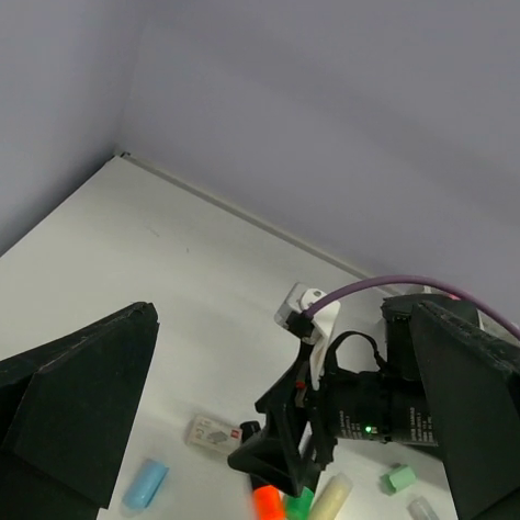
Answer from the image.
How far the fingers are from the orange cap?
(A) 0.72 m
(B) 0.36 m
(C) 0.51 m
(B)
